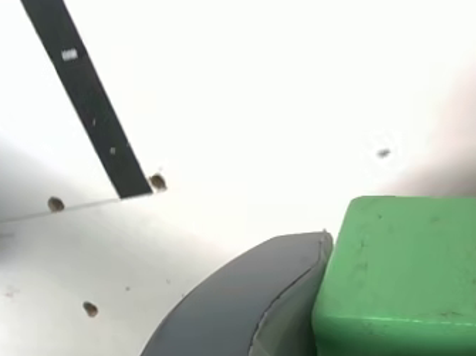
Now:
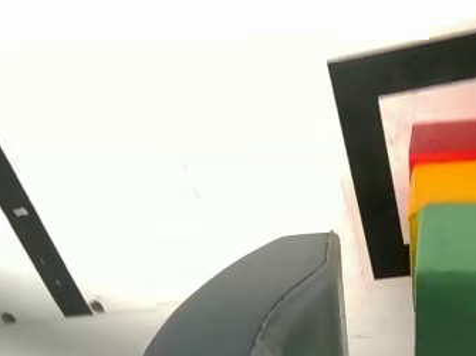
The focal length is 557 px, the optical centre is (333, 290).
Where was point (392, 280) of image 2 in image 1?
out of view
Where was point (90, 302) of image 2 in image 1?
[149, 176]
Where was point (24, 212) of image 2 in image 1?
[73, 53]
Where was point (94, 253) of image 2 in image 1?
[155, 105]
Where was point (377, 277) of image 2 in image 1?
out of view
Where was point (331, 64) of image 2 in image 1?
out of view
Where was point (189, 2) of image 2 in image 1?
out of view
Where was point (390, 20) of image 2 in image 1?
out of view
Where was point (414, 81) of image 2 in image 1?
out of view
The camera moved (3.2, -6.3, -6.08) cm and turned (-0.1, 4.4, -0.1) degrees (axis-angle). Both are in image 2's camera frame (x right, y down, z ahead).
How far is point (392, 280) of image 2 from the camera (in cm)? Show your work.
Match in image 1: out of view, so can't triangulate
Depth by eye ~ 28.0 cm
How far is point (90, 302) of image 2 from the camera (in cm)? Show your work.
Match in image 1: (149, 176)
Lens distortion: small
With the camera's turn undone = (149, 176) rotated by (0.1, -4.4, 0.1) degrees = (100, 171)
Parallax in y = 171 - 302 = -131 px
Pixels from centre = 171 - 290 = -119 px
Depth = (focal length * move down - pixels from centre * move ahead) / parallax = (557 * (-6.3) - (-119) * (-6.08)) / (-131) = (-3509.1 - 723.52) / (-131) = -4232.62 / (-131) = 32.3 cm
